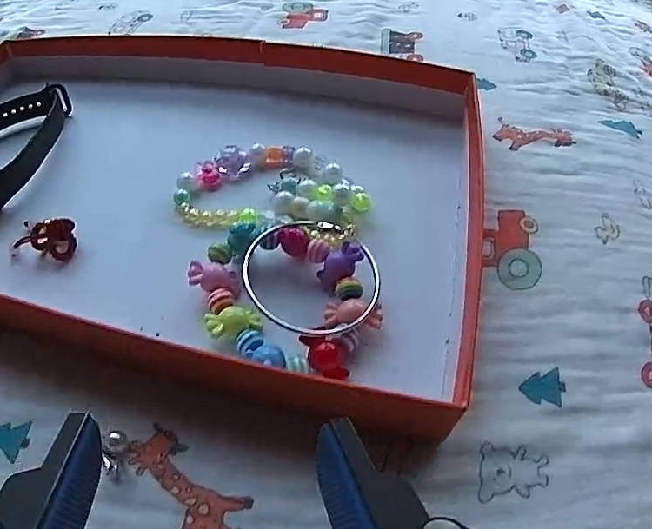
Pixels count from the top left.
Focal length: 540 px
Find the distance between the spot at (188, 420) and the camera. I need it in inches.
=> Approximately 6.7 inches.
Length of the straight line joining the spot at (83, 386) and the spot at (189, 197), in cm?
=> The distance is about 10.0 centimetres.
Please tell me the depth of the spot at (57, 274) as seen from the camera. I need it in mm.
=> Looks like 206 millimetres.
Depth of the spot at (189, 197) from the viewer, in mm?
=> Roughly 236 millimetres from the viewpoint.
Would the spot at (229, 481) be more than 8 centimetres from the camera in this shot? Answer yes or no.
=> Yes
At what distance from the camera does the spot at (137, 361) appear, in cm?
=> Roughly 17.2 centimetres from the viewpoint.
